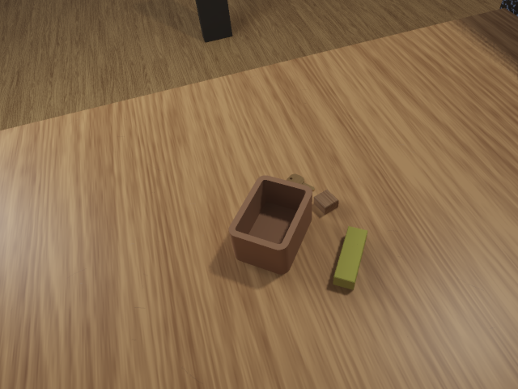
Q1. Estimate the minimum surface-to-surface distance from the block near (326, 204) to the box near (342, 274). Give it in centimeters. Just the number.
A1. 4.0

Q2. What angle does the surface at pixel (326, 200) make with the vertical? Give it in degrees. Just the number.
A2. 89

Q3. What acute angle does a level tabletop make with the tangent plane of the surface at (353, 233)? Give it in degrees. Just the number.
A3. 0

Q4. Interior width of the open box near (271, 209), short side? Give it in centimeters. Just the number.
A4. 5.8

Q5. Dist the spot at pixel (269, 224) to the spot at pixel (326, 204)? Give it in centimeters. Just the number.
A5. 7.8

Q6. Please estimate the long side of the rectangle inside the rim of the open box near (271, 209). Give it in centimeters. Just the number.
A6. 8.4

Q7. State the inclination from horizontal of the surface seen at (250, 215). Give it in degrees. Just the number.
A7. 90

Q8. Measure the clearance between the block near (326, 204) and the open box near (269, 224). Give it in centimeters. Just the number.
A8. 1.4

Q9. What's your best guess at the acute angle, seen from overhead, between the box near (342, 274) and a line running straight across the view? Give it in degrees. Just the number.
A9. 70

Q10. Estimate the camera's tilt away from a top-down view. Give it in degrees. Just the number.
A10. 41

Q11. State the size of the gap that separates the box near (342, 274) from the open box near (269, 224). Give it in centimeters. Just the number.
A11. 4.9

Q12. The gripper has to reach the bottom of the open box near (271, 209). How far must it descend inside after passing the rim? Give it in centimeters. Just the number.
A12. 4.5

